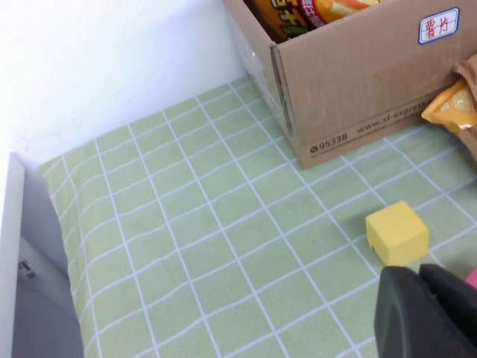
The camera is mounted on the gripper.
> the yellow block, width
53 millimeters.
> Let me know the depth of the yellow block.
372 millimeters.
